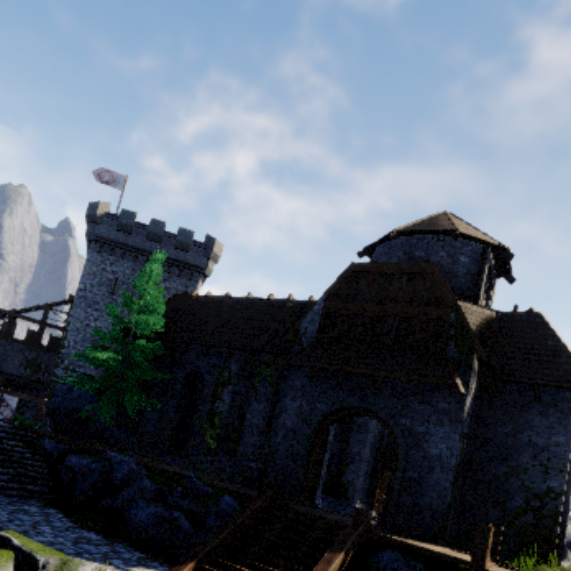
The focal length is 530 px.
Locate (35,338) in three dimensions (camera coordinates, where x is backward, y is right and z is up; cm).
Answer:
(-4270, -2165, -462)

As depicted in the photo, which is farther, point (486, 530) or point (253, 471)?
point (253, 471)

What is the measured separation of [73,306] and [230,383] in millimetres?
23713

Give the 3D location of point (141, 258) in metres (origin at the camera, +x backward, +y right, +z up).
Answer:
(-44.72, -12.45, 2.11)

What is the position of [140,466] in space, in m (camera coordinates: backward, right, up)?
(-16.72, -4.97, -6.22)

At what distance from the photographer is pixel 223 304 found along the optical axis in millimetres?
27573

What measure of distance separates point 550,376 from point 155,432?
16845 millimetres

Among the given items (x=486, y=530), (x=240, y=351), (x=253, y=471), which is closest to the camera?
(x=486, y=530)

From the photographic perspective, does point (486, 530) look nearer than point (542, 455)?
Yes

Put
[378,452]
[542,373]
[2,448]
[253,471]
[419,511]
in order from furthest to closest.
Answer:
1. [378,452]
2. [253,471]
3. [542,373]
4. [2,448]
5. [419,511]

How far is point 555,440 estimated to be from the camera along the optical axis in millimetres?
18130

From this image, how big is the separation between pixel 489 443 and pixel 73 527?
14221 mm

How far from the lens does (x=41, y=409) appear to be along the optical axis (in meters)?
36.6

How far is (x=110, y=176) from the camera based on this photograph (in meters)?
46.7

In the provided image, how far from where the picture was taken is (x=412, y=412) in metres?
17.4

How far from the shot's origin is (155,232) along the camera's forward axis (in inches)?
1757

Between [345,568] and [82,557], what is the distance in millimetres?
6827

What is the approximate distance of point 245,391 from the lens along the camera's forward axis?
77.6 feet

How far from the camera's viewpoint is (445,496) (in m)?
15.9

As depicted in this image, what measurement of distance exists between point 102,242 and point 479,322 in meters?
32.2

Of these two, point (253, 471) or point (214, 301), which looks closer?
point (253, 471)

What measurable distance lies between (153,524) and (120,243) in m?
33.4

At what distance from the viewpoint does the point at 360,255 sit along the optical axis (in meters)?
25.8
